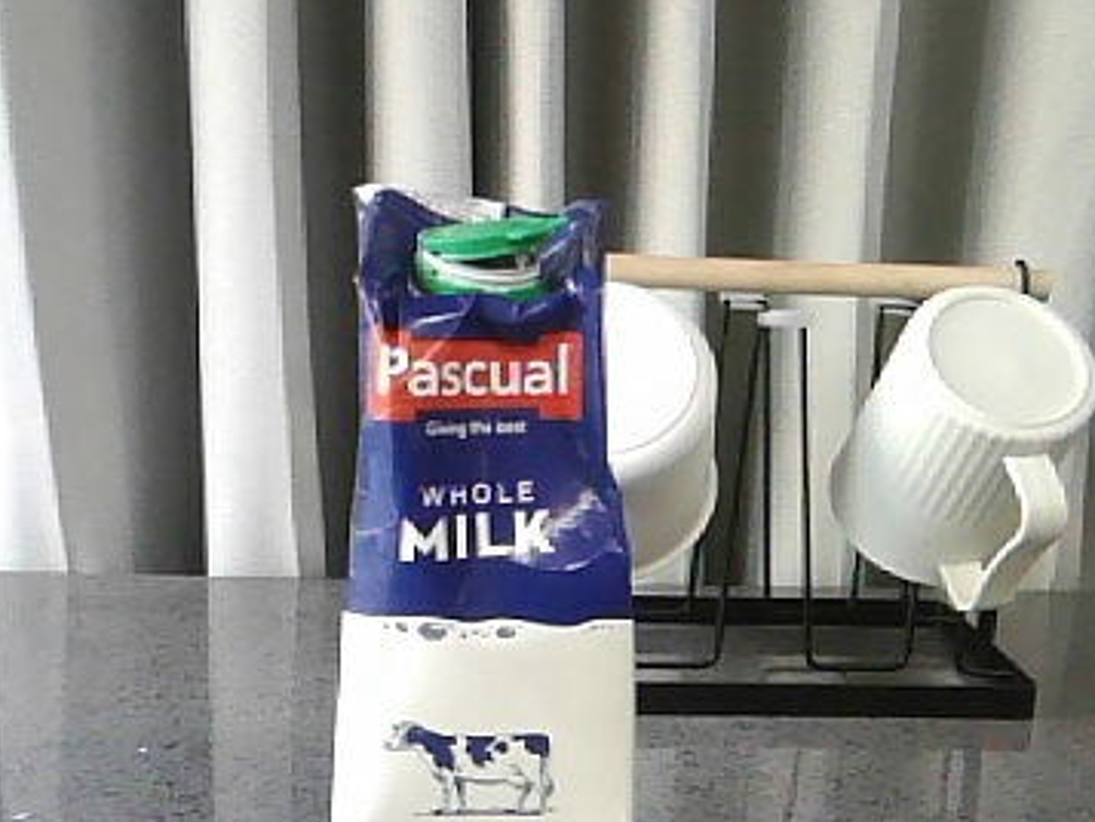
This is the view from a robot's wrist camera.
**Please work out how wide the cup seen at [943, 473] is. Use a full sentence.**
Side to side, the width of the cup seen at [943, 473] is about 3.3 inches.

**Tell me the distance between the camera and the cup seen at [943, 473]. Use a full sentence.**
The distance from the camera to the cup seen at [943, 473] is 22.2 inches.

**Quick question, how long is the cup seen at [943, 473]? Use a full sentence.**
In the real world, the longest dimension of the cup seen at [943, 473] is about 4.7 inches.

